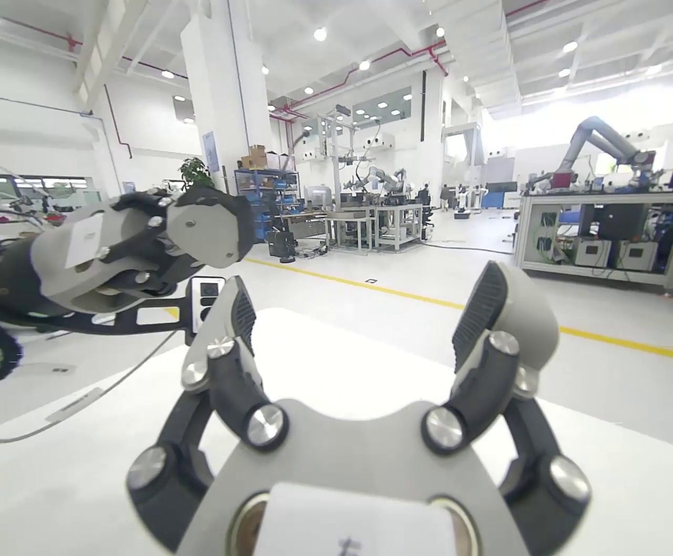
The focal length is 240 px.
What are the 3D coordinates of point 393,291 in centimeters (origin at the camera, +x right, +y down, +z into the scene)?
(39.0, 33.5, 253.0)

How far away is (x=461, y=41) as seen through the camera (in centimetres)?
421.2

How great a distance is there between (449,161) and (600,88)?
3345 mm

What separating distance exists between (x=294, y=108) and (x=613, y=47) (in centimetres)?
706.5

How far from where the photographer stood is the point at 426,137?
6.061 metres

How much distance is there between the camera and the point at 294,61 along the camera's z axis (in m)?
5.180

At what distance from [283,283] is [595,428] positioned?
2807mm

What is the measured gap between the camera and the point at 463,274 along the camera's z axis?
9.625ft

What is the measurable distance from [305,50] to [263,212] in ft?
11.778

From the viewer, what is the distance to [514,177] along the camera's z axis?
590.5cm

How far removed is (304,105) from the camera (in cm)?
646.9

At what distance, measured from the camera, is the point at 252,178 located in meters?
4.554

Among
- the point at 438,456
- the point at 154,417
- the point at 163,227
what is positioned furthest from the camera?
the point at 154,417

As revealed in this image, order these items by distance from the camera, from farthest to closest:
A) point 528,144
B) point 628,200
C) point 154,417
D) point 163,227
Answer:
point 528,144 → point 628,200 → point 154,417 → point 163,227

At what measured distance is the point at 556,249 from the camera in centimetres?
261.3

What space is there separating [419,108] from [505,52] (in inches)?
78.89

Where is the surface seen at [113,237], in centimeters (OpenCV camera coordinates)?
(-15.8, -1.5, 15.2)

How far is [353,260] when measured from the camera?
12.194ft

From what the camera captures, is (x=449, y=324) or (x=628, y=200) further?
(x=628, y=200)

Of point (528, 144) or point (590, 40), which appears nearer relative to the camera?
point (590, 40)

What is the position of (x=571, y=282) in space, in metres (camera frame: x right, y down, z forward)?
(2.294, 0.238, 2.503)

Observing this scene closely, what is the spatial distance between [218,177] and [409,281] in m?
4.155

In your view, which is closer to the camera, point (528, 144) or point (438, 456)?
point (438, 456)
